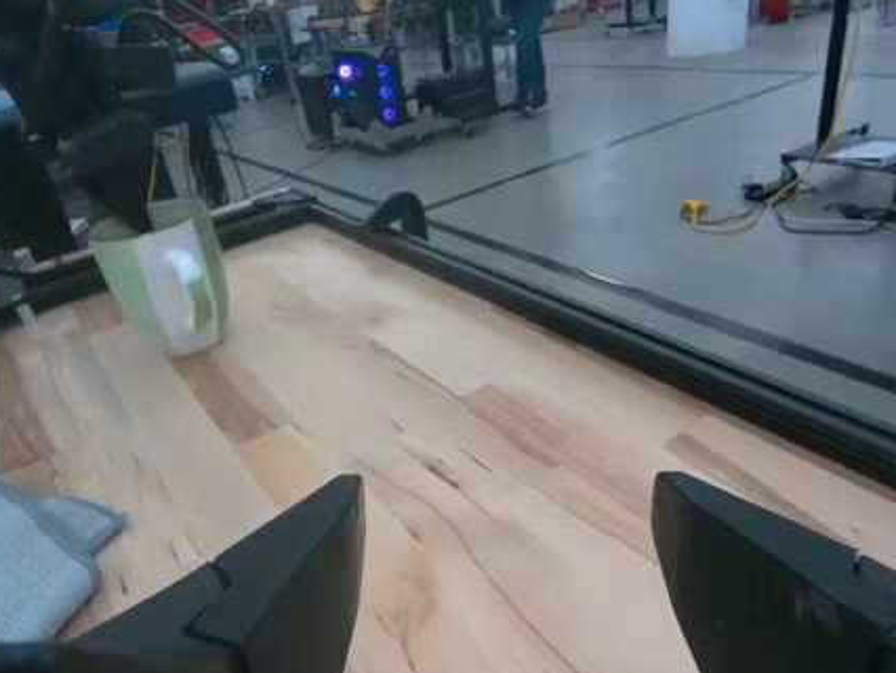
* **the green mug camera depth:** 497mm
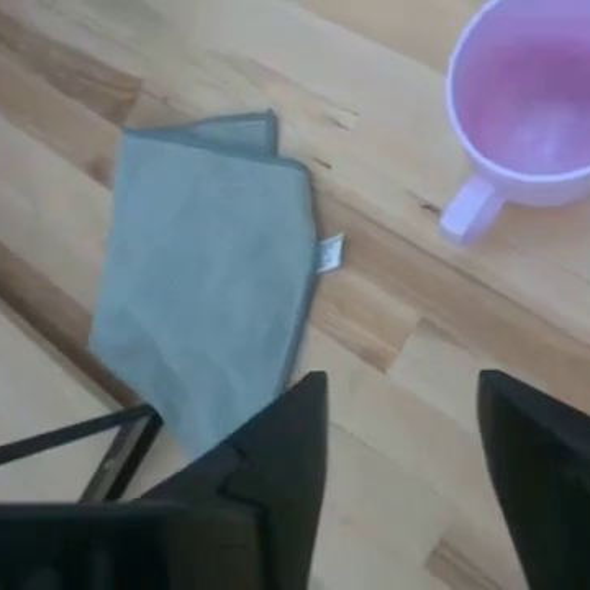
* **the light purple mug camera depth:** 290mm
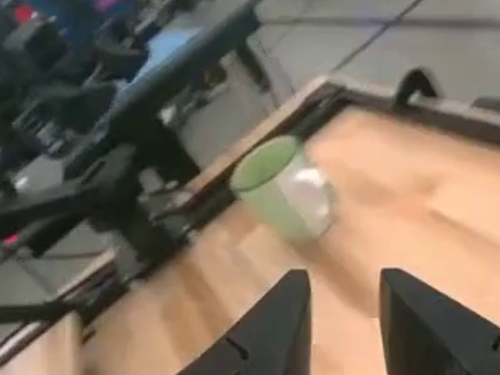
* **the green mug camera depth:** 550mm
